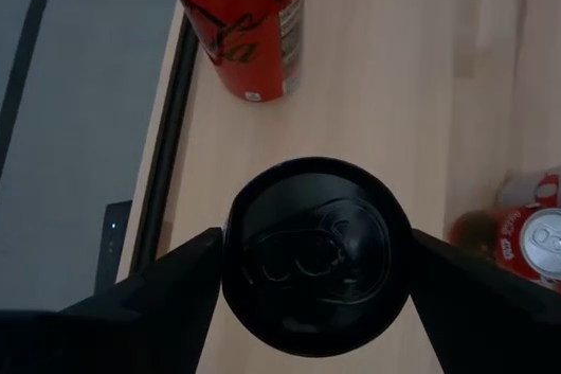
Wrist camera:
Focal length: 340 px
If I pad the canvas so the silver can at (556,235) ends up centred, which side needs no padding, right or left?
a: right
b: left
b
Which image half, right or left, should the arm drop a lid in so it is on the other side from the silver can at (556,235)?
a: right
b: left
b
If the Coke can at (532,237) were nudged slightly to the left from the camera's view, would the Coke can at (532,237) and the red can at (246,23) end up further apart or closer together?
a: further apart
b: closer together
b
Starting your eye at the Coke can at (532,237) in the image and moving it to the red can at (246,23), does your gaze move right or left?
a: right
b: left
b
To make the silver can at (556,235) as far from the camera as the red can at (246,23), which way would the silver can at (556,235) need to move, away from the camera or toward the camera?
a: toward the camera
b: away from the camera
a
